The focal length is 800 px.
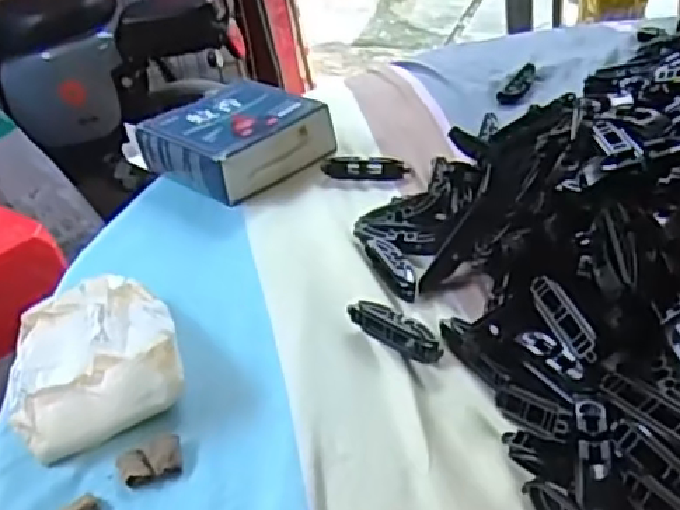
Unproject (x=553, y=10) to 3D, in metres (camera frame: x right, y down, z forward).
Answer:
(0.716, -0.823, 2.670)

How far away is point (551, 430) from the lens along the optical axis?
0.411 metres

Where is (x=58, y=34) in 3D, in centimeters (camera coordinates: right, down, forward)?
(-80.3, -63.1, 233.8)

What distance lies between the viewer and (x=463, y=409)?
486 millimetres

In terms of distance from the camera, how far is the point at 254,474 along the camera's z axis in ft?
1.539

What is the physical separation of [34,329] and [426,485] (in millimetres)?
316

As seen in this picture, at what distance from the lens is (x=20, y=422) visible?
0.508m

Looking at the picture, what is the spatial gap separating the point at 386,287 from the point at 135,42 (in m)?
1.966

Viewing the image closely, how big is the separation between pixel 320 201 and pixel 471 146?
147mm

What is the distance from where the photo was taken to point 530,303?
0.509 meters

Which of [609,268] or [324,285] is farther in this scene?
[324,285]

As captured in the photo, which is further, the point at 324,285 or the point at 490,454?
the point at 324,285

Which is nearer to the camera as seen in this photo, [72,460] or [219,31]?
[72,460]

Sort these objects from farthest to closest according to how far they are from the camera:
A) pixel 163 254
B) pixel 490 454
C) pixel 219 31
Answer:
1. pixel 219 31
2. pixel 163 254
3. pixel 490 454

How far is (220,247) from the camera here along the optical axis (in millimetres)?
703

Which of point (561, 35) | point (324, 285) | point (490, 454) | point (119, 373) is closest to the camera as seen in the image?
point (490, 454)

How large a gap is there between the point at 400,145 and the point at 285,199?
13.7 centimetres

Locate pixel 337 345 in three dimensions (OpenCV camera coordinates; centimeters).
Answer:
(-0.2, 6.2, 55.5)

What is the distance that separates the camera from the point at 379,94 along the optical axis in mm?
926

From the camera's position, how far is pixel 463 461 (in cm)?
45.0

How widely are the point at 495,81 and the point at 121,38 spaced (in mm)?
1708

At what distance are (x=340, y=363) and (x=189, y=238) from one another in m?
0.244

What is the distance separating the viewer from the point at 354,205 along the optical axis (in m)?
0.726
